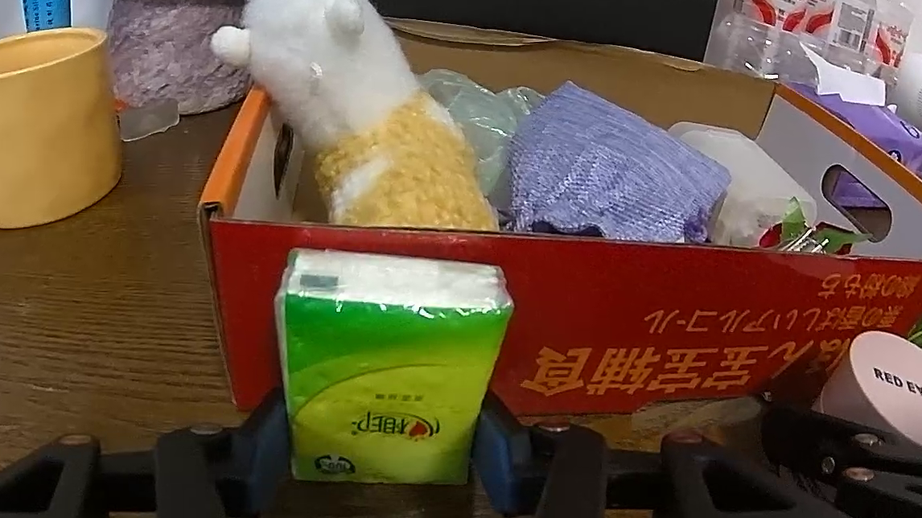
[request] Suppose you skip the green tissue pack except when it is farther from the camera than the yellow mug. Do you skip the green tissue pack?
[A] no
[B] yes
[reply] [B]
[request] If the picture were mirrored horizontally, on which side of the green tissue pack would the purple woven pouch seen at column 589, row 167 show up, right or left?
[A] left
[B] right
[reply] [A]
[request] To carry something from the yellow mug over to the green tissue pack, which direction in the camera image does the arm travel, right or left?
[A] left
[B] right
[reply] [B]
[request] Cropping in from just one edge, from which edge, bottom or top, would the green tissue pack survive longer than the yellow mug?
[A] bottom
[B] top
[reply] [B]
